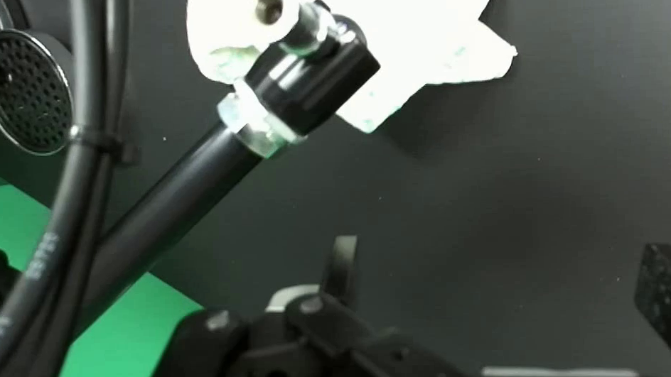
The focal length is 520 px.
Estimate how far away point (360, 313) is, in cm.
39.2
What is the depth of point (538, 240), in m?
0.327
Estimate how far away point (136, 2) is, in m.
0.360
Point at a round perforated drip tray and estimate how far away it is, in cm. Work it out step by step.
Pixel: (26, 60)
Edge pixels: (24, 32), (24, 150)
Apparent span = 150 - 32 = 118 px
Real span ≈ 9.0 cm
Depth = focal length × real span / apparent span = 520 × 9.0 / 118 = 39.7 cm
